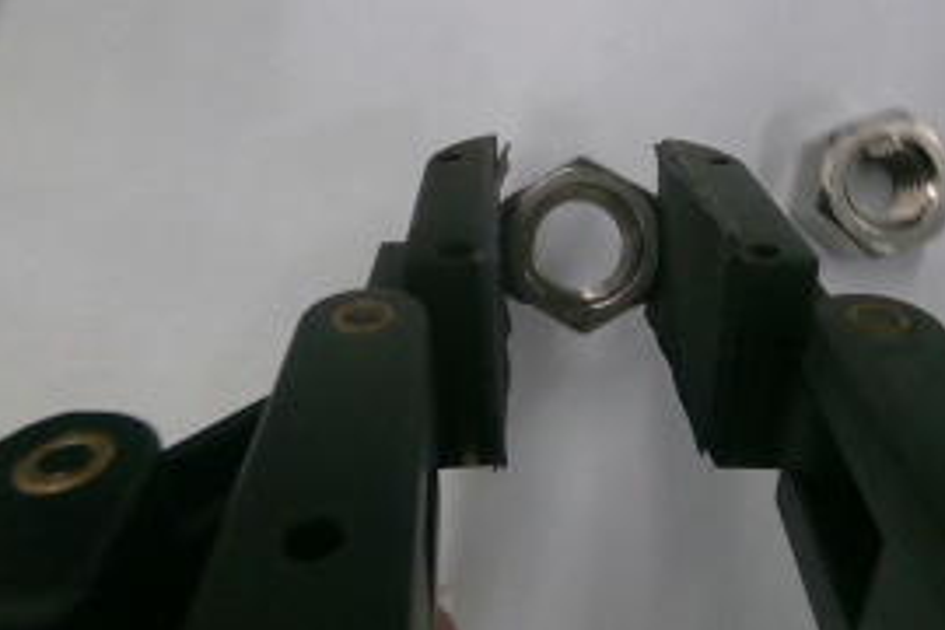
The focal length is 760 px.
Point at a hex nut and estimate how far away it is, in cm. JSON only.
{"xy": [887, 138], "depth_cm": 11.8}
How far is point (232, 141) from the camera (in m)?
0.126
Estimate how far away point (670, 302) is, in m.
0.102
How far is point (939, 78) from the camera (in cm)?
13.0
